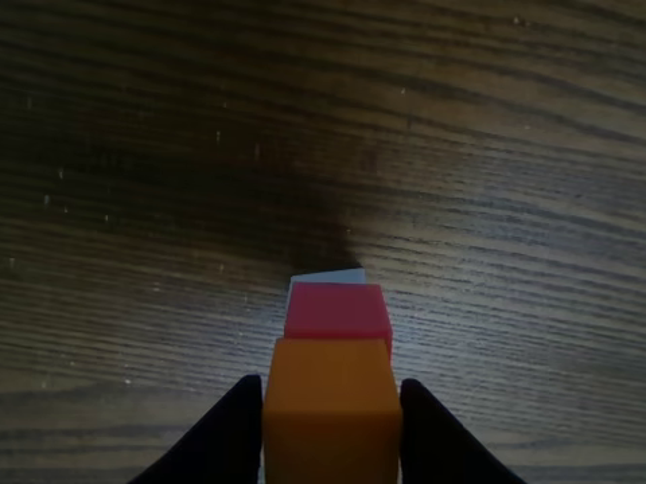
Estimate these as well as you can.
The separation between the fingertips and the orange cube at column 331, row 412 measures 1.9cm.
